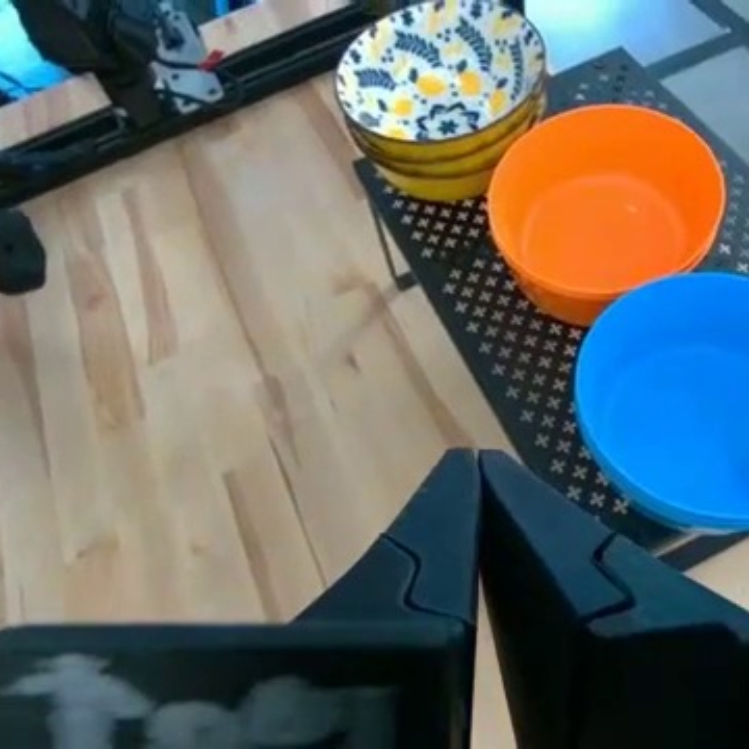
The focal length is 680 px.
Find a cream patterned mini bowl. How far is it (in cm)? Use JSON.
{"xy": [440, 71], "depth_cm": 43.0}
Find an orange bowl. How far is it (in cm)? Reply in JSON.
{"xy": [606, 188], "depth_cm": 40.0}
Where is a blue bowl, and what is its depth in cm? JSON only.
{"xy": [722, 375], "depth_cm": 32.7}
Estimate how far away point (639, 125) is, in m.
0.366
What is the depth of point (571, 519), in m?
0.079
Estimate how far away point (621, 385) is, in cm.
32.3
